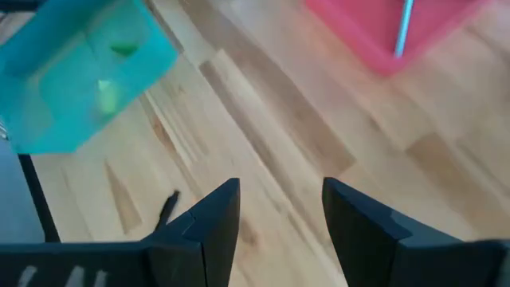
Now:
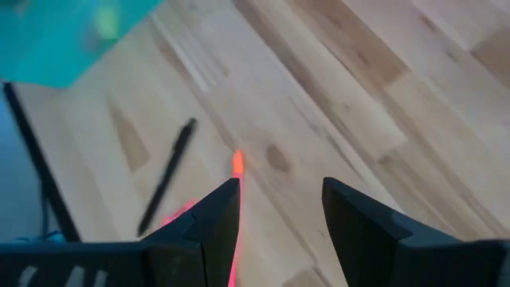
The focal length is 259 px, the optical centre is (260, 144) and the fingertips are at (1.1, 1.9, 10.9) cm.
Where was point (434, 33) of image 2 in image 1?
[378, 132]
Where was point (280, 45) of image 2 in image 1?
[252, 132]
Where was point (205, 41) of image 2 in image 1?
[191, 122]
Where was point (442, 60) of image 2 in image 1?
[384, 156]
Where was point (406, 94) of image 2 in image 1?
[353, 182]
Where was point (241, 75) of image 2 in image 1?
[219, 155]
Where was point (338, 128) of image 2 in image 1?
[296, 208]
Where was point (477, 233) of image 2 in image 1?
out of view
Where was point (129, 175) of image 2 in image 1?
[122, 235]
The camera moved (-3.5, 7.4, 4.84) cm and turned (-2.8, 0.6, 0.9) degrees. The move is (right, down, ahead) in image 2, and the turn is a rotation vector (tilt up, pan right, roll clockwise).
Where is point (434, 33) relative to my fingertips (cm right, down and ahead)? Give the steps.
Match in image 1: (378, 132)
Lens distortion: small
Corrected for the turn = (378, 132) rotated by (2.8, -0.6, -0.9) degrees = (375, 118)
Shift in y = 118 - 33 = 85 px
Pixels from centre = 118 - 144 = -26 px
Depth = (focal length · move down - pixels from centre · move ahead) / shift = (259 · 7.4 - (-26) · 4.84) / 85 = (1916.6 - (-125.84)) / 85 = 2042.44 / 85 = 24.0 cm
Right of the camera ≈ 16.3 cm
Down from the camera ≈ -10.5 cm
From the fingertips = (right, down, depth) - fingertips = (16.3, -10.5, 24.0) - (1.1, 1.9, 10.9) = (15.2, -12.4, 13.1) cm
Between the fingers? no
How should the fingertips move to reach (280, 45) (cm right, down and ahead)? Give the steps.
Match in image 1: (252, 132)
Lens distortion: small
Corrected for the turn = (252, 132) rotated by (2.8, -0.6, -0.9) degrees = (249, 119)
Shift in y = 119 - 45 = 74 px
Pixels from centre = 119 - 144 = -25 px
Depth = (focal length · move down - pixels from centre · move ahead) / shift = (259 · 7.4 - (-25) · 4.84) / 74 = (1916.6 - (-121)) / 74 = 2037.6 / 74 = 27.5 cm
Right of the camera = (x - centre x) · depth / focal length = (280 - 260) · 27.5 / 259 = 2.1 cm
Down from the camera = (y - centre y) · depth / focal length = (45 - 144) · 27.5 / 259 = -10.5 cm
From the fingertips = (right, down, depth) - fingertips = (2.1, -10.5, 27.5) - (1.1, 1.9, 10.9) = (1.0, -12.4, 16.6) cm
Between the fingers? no
